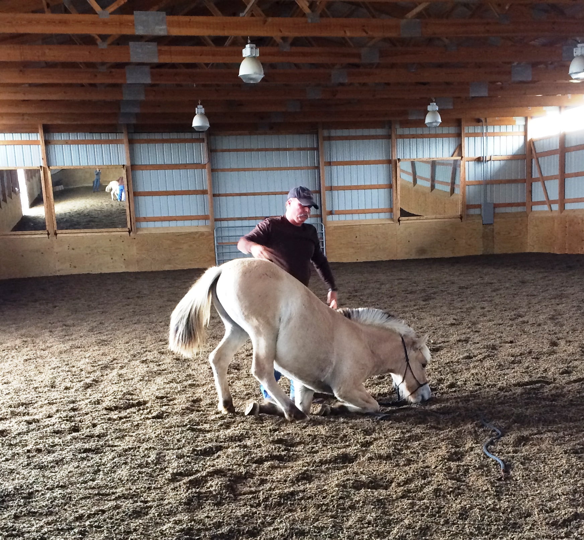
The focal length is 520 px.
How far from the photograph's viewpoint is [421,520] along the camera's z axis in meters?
2.29

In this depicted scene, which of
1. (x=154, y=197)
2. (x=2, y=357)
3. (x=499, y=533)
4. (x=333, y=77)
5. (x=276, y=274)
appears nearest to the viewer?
(x=499, y=533)

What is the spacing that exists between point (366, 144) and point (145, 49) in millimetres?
8512

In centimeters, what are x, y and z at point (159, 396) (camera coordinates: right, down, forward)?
(-105, 101, 412)

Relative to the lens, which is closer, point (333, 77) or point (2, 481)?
point (2, 481)

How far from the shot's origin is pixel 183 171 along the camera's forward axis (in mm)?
14180

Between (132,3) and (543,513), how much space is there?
9.04 metres

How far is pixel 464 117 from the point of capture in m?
14.7

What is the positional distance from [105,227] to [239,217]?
3641mm

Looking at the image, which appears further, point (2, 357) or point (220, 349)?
point (2, 357)

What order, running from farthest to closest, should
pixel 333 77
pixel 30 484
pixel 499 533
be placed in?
1. pixel 333 77
2. pixel 30 484
3. pixel 499 533

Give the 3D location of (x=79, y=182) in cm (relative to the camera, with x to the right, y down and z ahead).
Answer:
(-556, -230, 1359)

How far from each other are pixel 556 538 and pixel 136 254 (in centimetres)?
1318

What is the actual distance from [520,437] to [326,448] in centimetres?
116

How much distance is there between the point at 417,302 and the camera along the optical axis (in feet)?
25.8

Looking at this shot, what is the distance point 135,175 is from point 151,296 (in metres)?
5.76

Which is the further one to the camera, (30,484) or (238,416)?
(238,416)

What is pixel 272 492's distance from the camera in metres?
2.55

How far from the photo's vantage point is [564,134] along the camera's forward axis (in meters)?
14.1

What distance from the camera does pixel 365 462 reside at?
2863mm

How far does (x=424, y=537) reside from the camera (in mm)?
2164

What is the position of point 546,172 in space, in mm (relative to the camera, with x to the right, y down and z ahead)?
(7338, -2813, 14953)

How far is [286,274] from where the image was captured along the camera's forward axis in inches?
139
